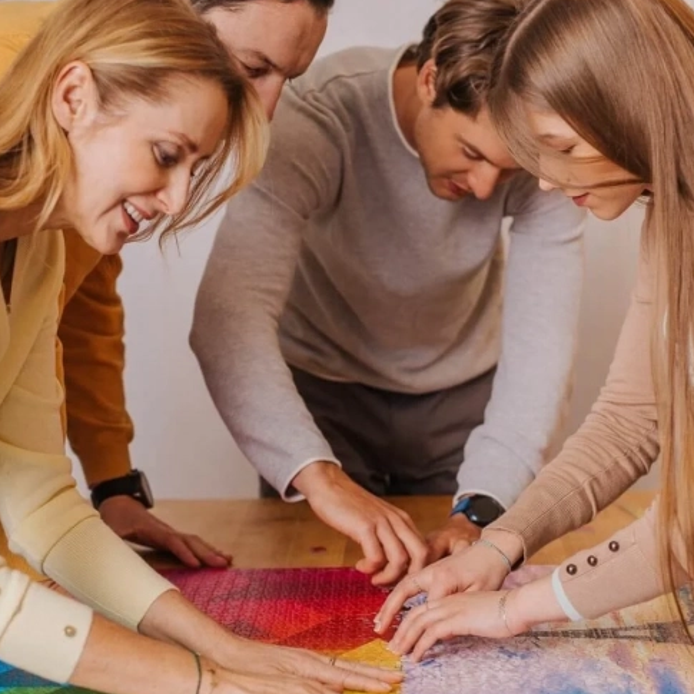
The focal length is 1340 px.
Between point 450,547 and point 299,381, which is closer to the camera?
point 450,547

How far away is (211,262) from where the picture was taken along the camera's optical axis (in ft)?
5.74

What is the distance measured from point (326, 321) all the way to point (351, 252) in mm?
144

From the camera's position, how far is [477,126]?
165cm

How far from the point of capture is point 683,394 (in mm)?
1244

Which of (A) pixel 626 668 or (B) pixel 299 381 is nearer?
(A) pixel 626 668

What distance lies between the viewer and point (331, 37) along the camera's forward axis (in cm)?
269

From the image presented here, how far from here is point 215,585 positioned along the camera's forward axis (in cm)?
159

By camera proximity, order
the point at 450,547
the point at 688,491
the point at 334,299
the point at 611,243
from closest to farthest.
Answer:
the point at 688,491
the point at 450,547
the point at 334,299
the point at 611,243

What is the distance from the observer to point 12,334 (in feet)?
4.50

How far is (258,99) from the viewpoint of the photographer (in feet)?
4.40

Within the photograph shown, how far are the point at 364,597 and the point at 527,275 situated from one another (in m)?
0.55

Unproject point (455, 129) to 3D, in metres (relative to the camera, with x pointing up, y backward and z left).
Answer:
(0.27, -1.68, -0.14)

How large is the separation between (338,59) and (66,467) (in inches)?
30.9

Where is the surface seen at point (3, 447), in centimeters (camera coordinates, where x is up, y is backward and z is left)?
(-10, -137, 35)

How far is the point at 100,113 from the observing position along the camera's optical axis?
121 centimetres

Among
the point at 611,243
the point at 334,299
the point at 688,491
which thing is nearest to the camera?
the point at 688,491

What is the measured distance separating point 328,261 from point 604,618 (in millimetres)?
781

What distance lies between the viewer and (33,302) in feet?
4.55

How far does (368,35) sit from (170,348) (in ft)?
2.55

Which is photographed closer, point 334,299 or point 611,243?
point 334,299

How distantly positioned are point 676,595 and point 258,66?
746 mm

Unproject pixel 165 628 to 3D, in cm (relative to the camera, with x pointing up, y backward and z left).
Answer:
(-28, -131, 18)
